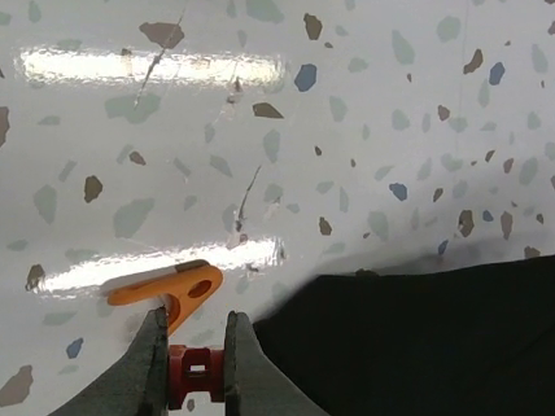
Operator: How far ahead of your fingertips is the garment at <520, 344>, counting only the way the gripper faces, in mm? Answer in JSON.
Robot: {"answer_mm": 45}
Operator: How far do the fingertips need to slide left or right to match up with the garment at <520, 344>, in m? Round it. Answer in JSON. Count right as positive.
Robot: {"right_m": 0.15}
